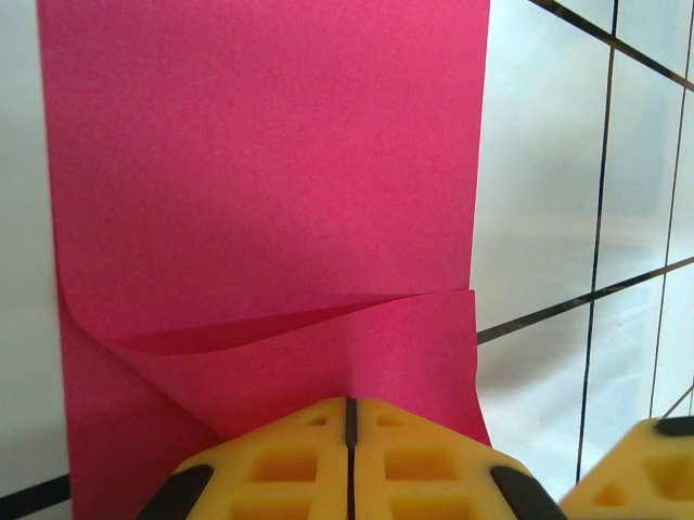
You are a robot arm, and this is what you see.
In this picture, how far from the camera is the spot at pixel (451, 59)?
Around 10.5 cm.
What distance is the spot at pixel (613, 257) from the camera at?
Around 18.7 cm.
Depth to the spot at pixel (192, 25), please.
Around 6.6 cm.
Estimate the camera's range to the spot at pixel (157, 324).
Around 6.8 cm.
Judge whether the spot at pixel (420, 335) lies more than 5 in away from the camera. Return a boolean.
False
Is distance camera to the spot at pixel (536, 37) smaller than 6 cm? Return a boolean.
False
